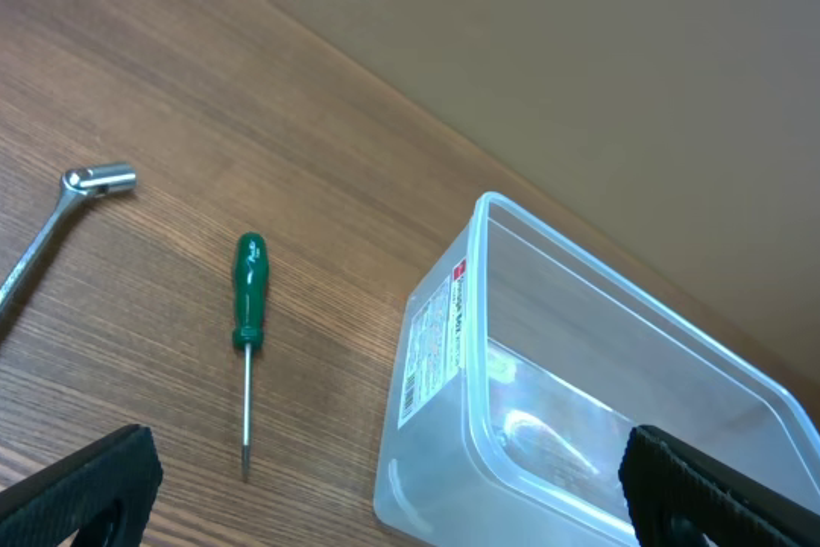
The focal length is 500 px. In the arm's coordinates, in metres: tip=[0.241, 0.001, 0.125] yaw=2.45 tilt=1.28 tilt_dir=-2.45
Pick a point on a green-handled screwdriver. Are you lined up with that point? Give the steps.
Green-handled screwdriver: at (248, 330)
Going straight down, the gripper lands: below the picture
Offset right in the picture ≈ -0.004 m
Offset up in the picture ≈ 0.112 m
Picture right, in the arm's axes = (cos(yaw), sin(yaw)) = (cos(2.45), sin(2.45)) = (-0.770, 0.638)
Picture up, in the arm's axes = (-sin(yaw), cos(yaw)) = (-0.638, -0.770)
Move = offset right × picture right + offset up × picture up = -0.004 × (-0.770, 0.638) + 0.112 × (-0.638, -0.770) = (-0.068, -0.089) m
New position = tip + move = (0.241, 0.001) + (-0.068, -0.089) = (0.173, -0.088) m
Distance to move = √((-0.068)² + (-0.089)²) = 0.112 m
Lined up (within 0.02 m)? 0.112 ≥ 0.02, so no
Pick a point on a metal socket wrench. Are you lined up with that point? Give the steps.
Metal socket wrench: at (23, 272)
Going straight down, the gripper lands: below the picture
Offset right in the picture ≈ -0.103 m
Offset up in the picture ≈ 0.102 m
Picture right, in the arm's axes = (cos(yaw), sin(yaw)) = (cos(2.45), sin(2.45)) = (-0.770, 0.638)
Picture up, in the arm's axes = (-sin(yaw), cos(yaw)) = (-0.638, -0.770)
Move = offset right × picture right + offset up × picture up = -0.103 × (-0.770, 0.638) + 0.102 × (-0.638, -0.770) = (0.014, -0.144) m
New position = tip + move = (0.241, 0.001) + (0.014, -0.144) = (0.255, -0.143) m
Distance to move = √(0.014² + (-0.144)²) = 0.145 m
Lined up (within 0.02 m)? 0.145 ≥ 0.02, so no
